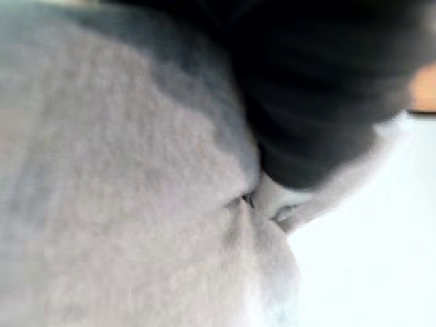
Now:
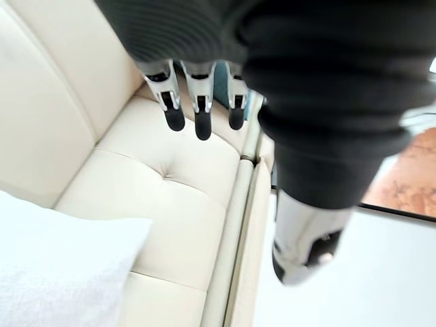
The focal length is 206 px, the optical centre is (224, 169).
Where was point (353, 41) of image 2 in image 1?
on the gripper
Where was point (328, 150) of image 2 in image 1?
on the gripper
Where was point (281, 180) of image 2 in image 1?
on the gripper
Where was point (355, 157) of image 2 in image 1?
on the gripper
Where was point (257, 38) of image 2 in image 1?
on the gripper
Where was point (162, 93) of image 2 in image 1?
moved
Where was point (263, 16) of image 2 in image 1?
on the gripper
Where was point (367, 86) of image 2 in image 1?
on the gripper
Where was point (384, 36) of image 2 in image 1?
on the gripper
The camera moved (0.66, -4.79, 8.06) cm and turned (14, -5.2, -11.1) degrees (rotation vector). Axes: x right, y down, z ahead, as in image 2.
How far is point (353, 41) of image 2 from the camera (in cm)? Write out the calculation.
Same point in image 1: it moves with the camera, so can't triangulate
Estimated depth ≈ 4.5 cm
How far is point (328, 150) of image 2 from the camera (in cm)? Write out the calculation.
Same point in image 1: it moves with the camera, so can't triangulate
Estimated depth ≈ 5.8 cm
